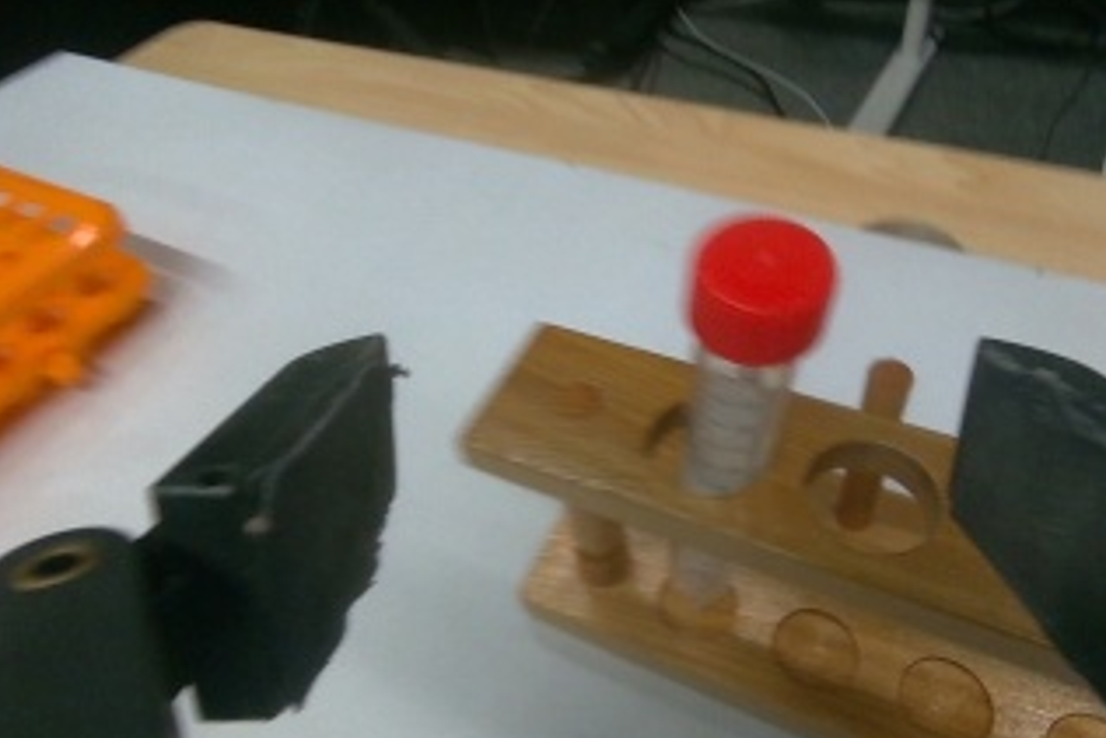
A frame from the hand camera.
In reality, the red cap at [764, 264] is 1.9 cm wide.
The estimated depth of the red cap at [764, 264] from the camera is 10.6 cm.
